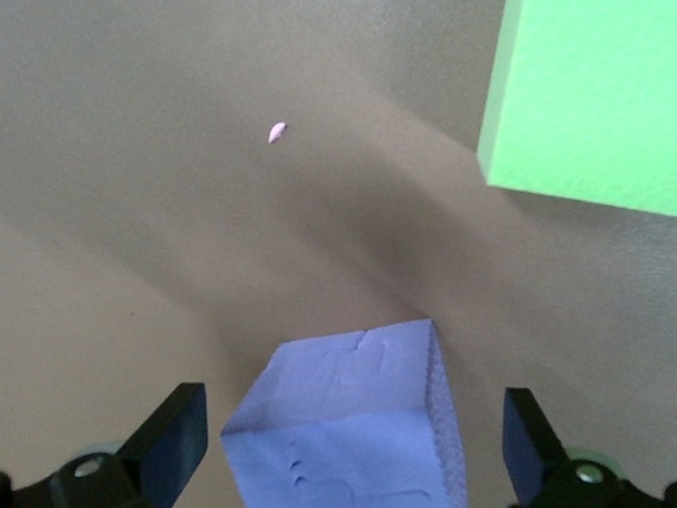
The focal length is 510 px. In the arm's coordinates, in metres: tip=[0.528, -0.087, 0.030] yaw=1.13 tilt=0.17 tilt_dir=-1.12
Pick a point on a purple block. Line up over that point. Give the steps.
Purple block: pixel (341, 438)
Spot straight below the gripper: (355, 412)
Error right in the image ≈ -0.001 m
Error up in the image ≈ 0.006 m (measured parallel to the ground, though from here the point appears below the landing spot)
Image right, in the arm's axes = (cos(yaw), sin(yaw)) = (cos(1.13), sin(1.13)) = (0.427, 0.904)
Image up, in the arm's axes = (-sin(yaw), cos(yaw)) = (-0.904, 0.427)
Move = error right · image right + error up · image up = -0.001 · (0.427, 0.904) + 0.006 · (-0.904, 0.427) = (-0.006, 0.002) m
Goal = tip + move = (0.528, -0.087) + (-0.006, 0.002) = (0.522, -0.085) m
Distance to move = √((-0.006)² + 0.002²) = 0.006 m
Lined up before the move (within 0.02 m)? 0.006 < 0.02, so yes
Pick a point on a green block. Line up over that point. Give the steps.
Green block: pixel (646, 81)
Spot straight below the gripper: (355, 412)
Error right in the image ≈ 0.072 m
Error up in the image ≈ 0.101 m
Image right, in the arm's axes = (cos(yaw), sin(yaw)) = (cos(1.13), sin(1.13)) = (0.427, 0.904)
Image up, in the arm's axes = (-sin(yaw), cos(yaw)) = (-0.904, 0.427)
Move = error right · image right + error up · image up = 0.072 · (0.427, 0.904) + 0.101 · (-0.904, 0.427) = (-0.061, 0.108) m
Goal = tip + move = (0.528, -0.087) + (-0.061, 0.108) = (0.467, 0.021) m
Distance to move = √((-0.061)² + 0.108²) = 0.124 m
Lined up before the move (within 0.02 m)? 0.124 ≥ 0.02, so no
